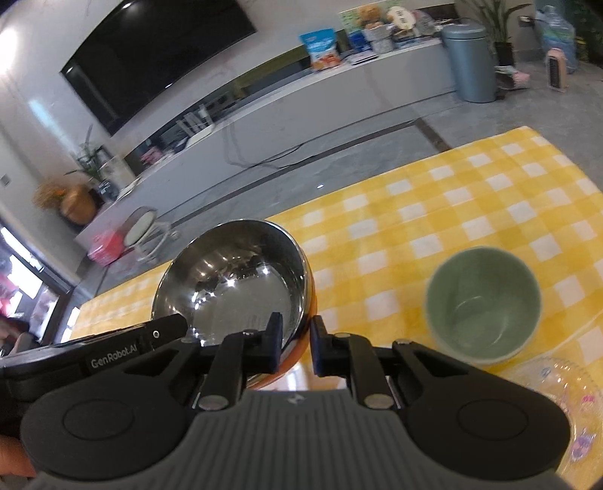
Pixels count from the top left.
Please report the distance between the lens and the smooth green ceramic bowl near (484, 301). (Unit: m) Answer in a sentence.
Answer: The smooth green ceramic bowl near (484, 301) appears at a camera distance of 0.21 meters.
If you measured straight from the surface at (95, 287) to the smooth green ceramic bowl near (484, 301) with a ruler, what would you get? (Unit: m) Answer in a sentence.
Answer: The straight-line distance between the surface at (95, 287) and the smooth green ceramic bowl near (484, 301) is 2.39 meters.
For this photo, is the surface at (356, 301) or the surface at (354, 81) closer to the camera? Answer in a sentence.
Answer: Of the surface at (356, 301) and the surface at (354, 81), the lower depth value goes to the surface at (356, 301).
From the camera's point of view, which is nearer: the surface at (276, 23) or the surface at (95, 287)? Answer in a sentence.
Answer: Comparing how far the surface at (276, 23) and the surface at (95, 287) are from the camera, the nearer is the surface at (276, 23).
